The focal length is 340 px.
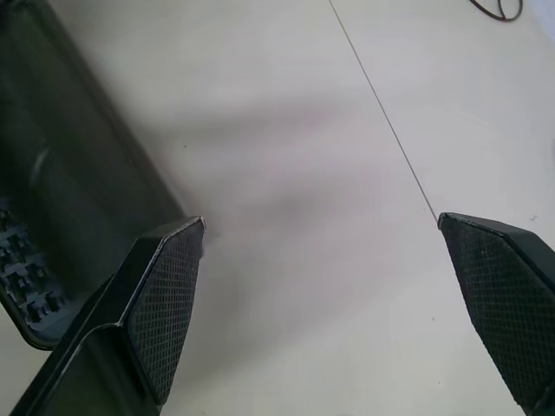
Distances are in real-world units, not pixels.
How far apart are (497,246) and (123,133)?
0.685 feet

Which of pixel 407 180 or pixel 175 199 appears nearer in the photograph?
pixel 175 199

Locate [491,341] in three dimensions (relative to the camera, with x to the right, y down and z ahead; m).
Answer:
(0.049, 0.030, 0.077)

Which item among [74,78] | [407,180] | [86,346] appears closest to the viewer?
[86,346]

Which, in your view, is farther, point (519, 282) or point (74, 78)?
point (74, 78)

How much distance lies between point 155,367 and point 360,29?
38.6cm

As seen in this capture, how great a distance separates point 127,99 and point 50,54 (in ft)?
0.165

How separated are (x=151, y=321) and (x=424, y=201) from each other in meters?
0.298

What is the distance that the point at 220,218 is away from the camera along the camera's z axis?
0.727 ft

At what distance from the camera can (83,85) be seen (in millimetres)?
214

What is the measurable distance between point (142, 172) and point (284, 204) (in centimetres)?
9.6

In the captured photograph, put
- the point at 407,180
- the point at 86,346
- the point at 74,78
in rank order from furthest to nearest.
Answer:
the point at 407,180, the point at 74,78, the point at 86,346

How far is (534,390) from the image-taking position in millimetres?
64

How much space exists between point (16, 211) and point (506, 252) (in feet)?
0.711

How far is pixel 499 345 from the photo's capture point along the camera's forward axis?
0.074m

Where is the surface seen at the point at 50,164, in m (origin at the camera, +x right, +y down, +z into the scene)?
(-0.127, -0.025, 0.193)

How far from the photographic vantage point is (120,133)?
0.704 ft

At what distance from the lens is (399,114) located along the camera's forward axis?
34.4 cm

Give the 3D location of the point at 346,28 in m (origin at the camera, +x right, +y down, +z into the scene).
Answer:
(0.075, -0.186, 0.353)

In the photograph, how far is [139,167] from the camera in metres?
0.212

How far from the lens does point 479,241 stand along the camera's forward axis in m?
0.082

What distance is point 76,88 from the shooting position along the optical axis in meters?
0.211

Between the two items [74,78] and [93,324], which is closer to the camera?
[93,324]
